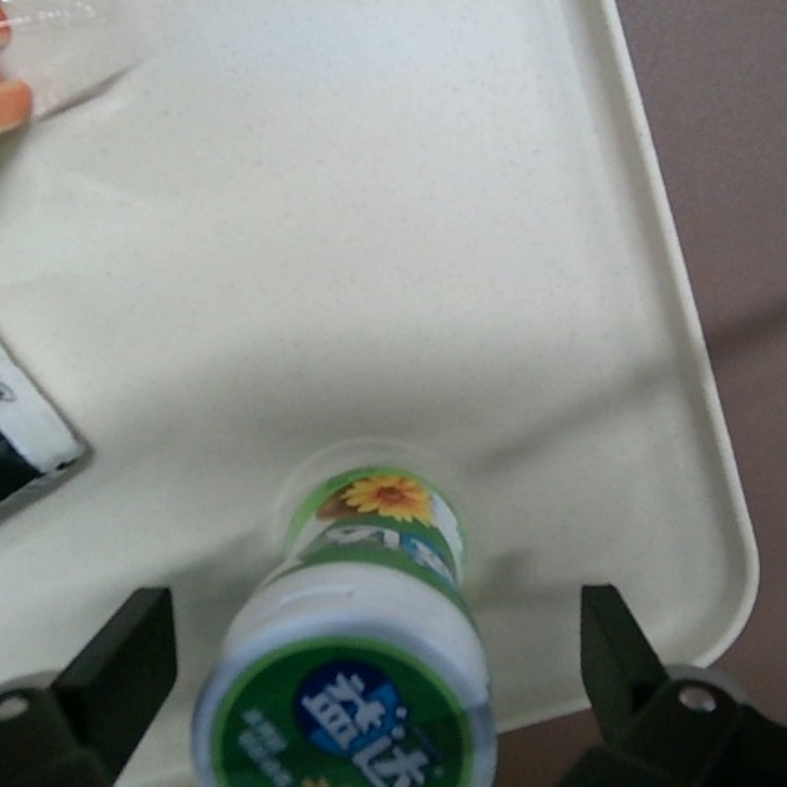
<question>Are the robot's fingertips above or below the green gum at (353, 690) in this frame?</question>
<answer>Above.</answer>
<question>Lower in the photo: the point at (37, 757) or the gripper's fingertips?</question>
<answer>The point at (37, 757).</answer>
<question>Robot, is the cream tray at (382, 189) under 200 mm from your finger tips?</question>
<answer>Yep.</answer>
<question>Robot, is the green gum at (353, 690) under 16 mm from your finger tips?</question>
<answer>Nope.</answer>
